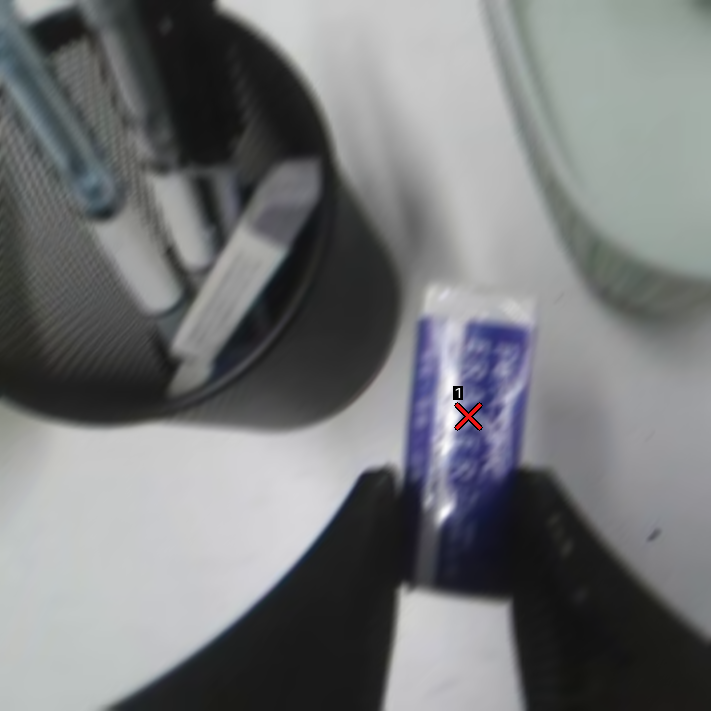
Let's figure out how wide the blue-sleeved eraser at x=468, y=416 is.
about 19 millimeters
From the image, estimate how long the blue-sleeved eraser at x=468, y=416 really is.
about 49 millimeters
